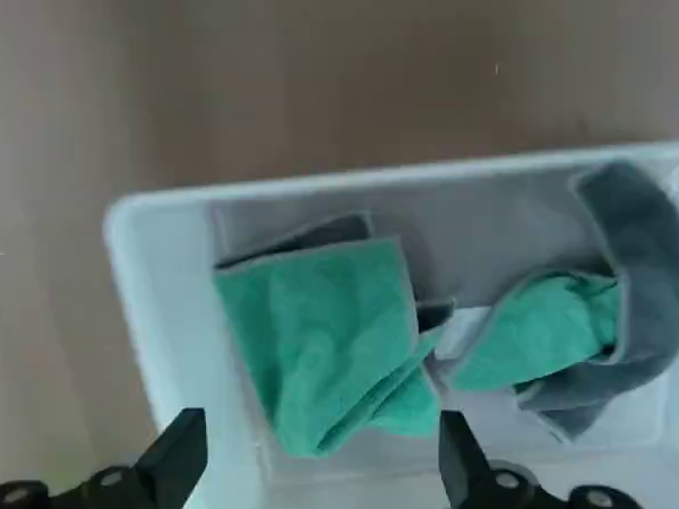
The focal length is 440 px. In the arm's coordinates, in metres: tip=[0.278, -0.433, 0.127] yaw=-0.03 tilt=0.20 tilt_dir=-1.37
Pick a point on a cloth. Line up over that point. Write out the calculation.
Cloth: pixel (325, 322)
Spot straight below the gripper: (328, 312)
Offset right in the picture: about -0.002 m
Offset up in the picture: about -0.006 m
Picture right, in the arm's axes = (cos(yaw), sin(yaw)) = (cos(-0.03), sin(-0.03)) = (1.000, -0.030)
Picture up, in the arm's axes = (-sin(yaw), cos(yaw)) = (0.030, 1.000)
Move = offset right * picture right + offset up * picture up = -0.002 * (1.000, -0.030) + (-0.006) * (0.030, 1.000) = (-0.002, -0.006) m
New position = tip + move = (0.278, -0.433) + (-0.002, -0.006) = (0.276, -0.439) m
Distance to move = sqrt((-0.002)^2 + (-0.006)^2) = 0.006 m
Lined up to begin with (within 0.02 m)? 0.006 < 0.02, so yes
